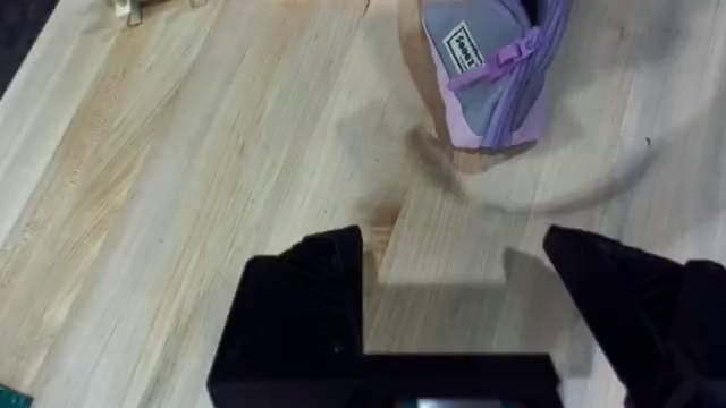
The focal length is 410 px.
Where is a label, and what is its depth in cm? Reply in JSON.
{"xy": [465, 54], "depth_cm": 28.2}
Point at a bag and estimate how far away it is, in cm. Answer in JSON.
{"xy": [492, 49], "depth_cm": 27.0}
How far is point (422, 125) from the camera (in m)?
0.336
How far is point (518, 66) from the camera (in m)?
0.257
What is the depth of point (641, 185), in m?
0.301
